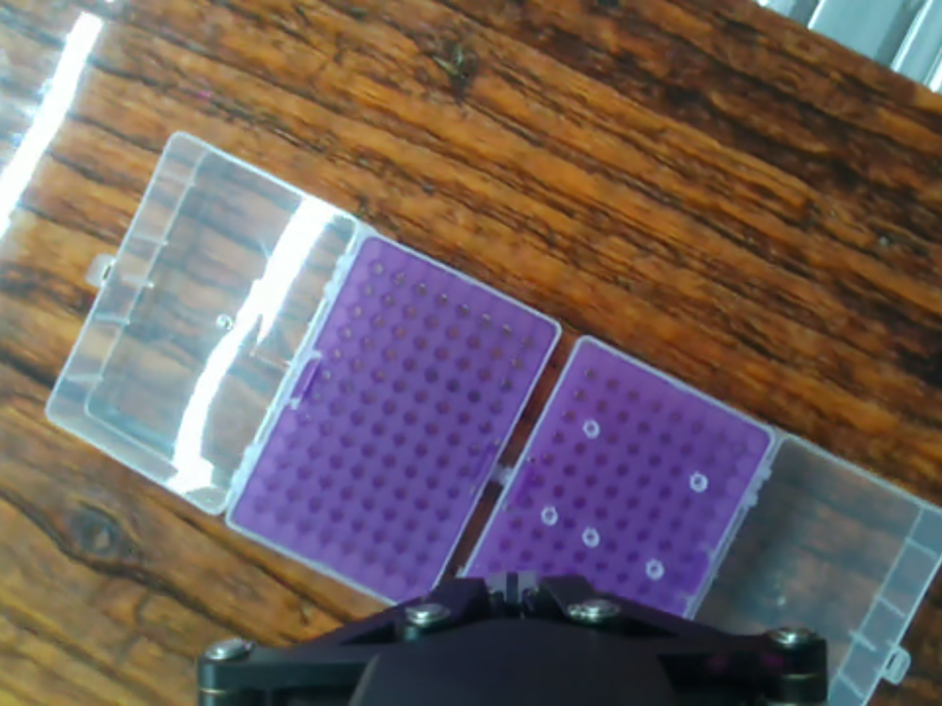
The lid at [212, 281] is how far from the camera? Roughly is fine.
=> About 37cm from the camera.
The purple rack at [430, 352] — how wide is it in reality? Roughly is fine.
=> Close to 8cm.
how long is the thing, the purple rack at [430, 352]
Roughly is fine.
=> I'd put the purple rack at [430, 352] at 12cm.
